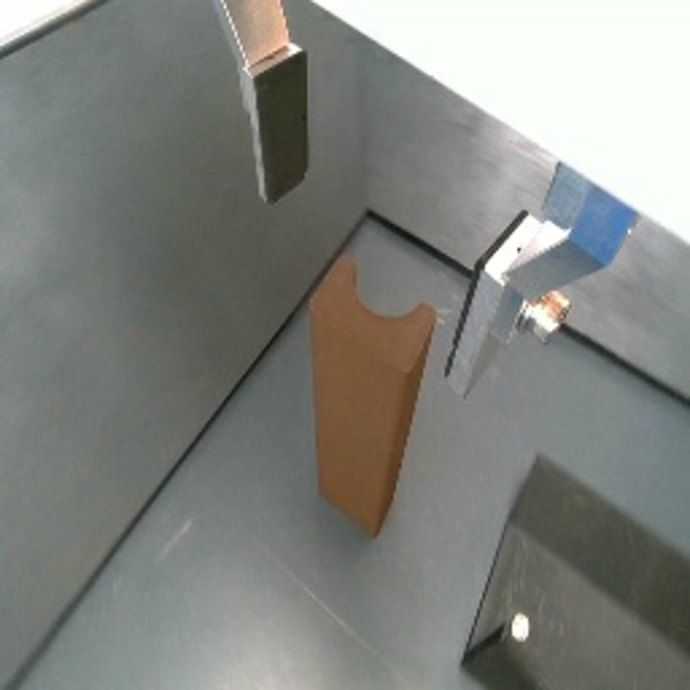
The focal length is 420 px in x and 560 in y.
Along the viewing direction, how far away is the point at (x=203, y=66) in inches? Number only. 12.5
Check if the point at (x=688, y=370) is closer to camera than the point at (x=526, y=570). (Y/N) N
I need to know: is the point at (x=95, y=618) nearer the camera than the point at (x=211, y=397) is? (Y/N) Y
